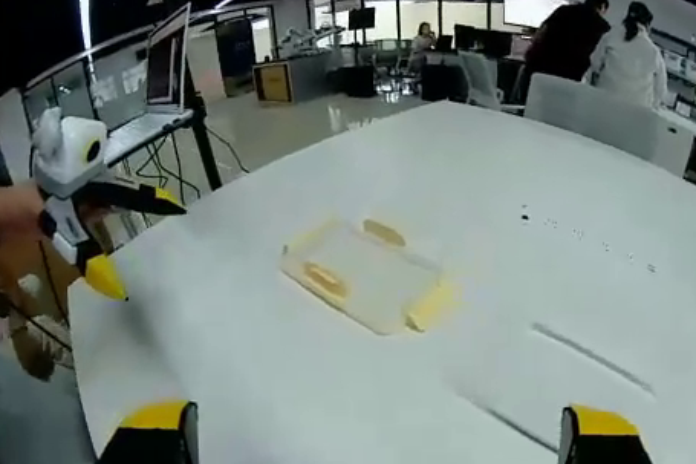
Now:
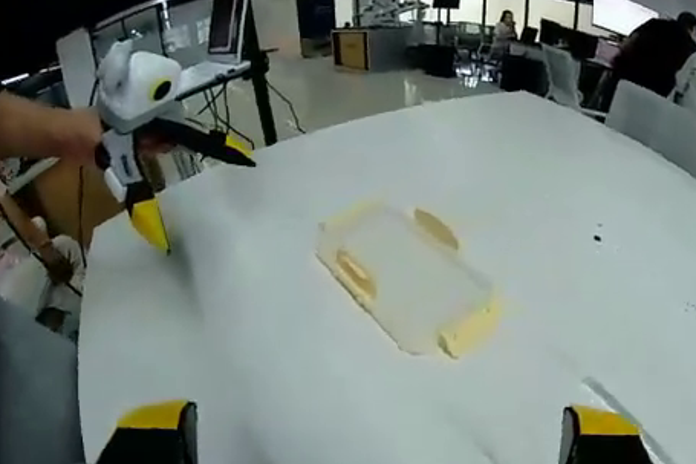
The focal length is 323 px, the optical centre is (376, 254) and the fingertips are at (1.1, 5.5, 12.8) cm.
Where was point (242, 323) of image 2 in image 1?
[228, 344]
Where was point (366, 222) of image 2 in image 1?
[325, 238]
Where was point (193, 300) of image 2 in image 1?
[174, 336]
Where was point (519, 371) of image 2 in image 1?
[478, 330]
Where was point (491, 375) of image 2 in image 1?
[455, 338]
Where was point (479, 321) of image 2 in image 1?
[435, 298]
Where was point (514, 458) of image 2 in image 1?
[489, 394]
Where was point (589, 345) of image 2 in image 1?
[535, 300]
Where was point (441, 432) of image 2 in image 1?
[423, 389]
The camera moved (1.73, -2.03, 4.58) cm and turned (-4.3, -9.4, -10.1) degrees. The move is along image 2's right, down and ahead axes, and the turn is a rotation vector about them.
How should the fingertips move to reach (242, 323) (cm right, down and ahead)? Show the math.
Match in image 1: (228, 344)
Lens distortion: too large to triangulate
Estimated depth ≈ 26.4 cm
Right of the camera ≈ -11.8 cm
Down from the camera ≈ 6.1 cm
From the fingertips = (right, down, depth) − fingertips = (-11.8, 6.1, 26.4) − (1.1, 5.5, 12.8) = (-12.9, 0.6, 13.6) cm
Would the fingertips close on that exact spot? no
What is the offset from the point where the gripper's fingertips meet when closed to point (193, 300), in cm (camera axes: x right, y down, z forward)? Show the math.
Match in image 1: (174, 336)
Lens distortion: too large to triangulate
Estimated depth ≈ 28.2 cm
Right of the camera ≈ -18.2 cm
Down from the camera ≈ 4.6 cm
From the fingertips = (right, down, depth) − fingertips = (-18.2, 4.6, 28.2) − (1.1, 5.5, 12.8) = (-19.3, -0.9, 15.4) cm
Would the fingertips close on that exact spot? no
